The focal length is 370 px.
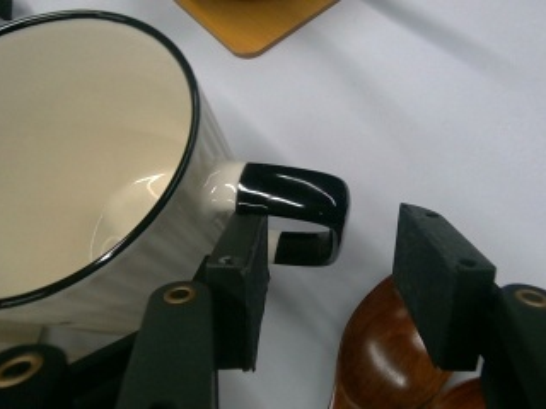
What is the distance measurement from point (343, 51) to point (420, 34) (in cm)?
4.8

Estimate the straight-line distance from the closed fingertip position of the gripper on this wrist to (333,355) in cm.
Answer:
7.2

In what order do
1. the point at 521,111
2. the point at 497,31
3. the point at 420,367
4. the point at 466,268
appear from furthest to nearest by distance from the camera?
the point at 497,31
the point at 521,111
the point at 420,367
the point at 466,268

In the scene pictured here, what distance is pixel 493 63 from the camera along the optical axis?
0.659 ft

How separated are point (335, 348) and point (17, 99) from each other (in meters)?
0.15

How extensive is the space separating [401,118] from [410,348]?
0.12 m

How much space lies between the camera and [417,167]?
0.18m

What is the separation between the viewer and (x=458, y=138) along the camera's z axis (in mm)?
185

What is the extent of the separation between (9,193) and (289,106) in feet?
0.44

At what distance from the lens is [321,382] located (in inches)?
5.93

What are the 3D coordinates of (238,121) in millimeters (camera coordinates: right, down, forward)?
(-19, -46, 209)

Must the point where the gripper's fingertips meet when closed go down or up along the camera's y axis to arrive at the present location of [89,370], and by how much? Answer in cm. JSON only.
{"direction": "down", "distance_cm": 2.1}

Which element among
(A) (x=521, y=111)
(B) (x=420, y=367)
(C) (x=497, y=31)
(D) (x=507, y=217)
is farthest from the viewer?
(C) (x=497, y=31)

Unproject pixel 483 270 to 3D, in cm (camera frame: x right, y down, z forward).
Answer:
(3.9, 1.2, 6.5)

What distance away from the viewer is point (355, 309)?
149 millimetres

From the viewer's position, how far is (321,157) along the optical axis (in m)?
0.19

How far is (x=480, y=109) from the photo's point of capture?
0.19m

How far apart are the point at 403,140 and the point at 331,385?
0.403 feet

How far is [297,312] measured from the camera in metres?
0.16

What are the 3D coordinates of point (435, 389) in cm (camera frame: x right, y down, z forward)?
(6.1, 6.9, 13.4)

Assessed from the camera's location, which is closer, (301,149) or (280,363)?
(280,363)

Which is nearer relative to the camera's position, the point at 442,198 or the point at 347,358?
the point at 347,358

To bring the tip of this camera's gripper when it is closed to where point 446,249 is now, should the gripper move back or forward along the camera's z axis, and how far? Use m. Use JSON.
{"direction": "back", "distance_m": 0.038}

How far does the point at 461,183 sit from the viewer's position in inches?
6.91

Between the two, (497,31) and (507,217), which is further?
(497,31)

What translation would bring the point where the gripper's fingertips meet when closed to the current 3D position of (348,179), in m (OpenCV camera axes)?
(0.022, -0.019, 0.074)

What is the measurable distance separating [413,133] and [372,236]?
0.06 m
